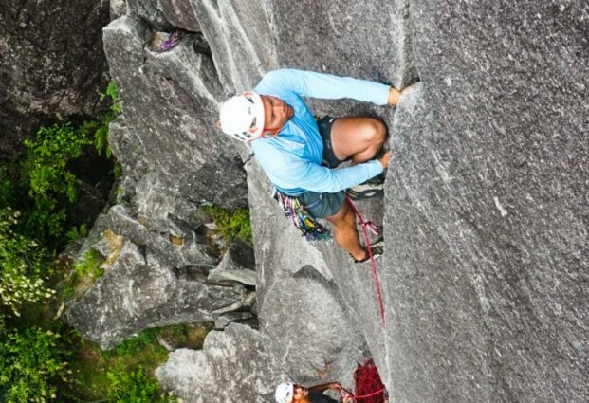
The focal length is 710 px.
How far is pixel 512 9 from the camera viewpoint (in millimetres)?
3247

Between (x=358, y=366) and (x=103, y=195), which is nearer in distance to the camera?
(x=358, y=366)

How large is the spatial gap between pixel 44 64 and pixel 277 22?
6954 mm

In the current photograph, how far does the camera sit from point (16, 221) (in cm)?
1264

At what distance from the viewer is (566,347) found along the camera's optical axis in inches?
150

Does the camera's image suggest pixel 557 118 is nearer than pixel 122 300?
Yes

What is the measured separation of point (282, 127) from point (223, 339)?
6.59 m

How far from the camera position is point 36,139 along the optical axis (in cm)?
1269

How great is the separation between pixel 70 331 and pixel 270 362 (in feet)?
13.6

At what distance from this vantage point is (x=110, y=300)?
1148 cm

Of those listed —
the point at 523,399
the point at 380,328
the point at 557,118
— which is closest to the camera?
the point at 557,118

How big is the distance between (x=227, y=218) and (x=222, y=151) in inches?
61.3

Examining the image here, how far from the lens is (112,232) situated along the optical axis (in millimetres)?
11937

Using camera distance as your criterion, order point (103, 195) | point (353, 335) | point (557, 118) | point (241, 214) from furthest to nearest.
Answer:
point (103, 195), point (241, 214), point (353, 335), point (557, 118)

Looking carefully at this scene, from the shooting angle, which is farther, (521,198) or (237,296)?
(237,296)

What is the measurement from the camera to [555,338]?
387cm

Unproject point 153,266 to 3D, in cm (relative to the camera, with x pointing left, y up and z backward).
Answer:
(221, -102, -1109)

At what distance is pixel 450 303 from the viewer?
4822mm

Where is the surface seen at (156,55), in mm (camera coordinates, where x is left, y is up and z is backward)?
(1771, 1867, -9099)

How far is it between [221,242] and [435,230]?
6694mm

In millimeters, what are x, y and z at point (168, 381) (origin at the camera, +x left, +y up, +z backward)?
(2079, -2969, -11648)

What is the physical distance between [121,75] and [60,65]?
2647mm

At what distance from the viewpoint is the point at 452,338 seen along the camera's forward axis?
198 inches
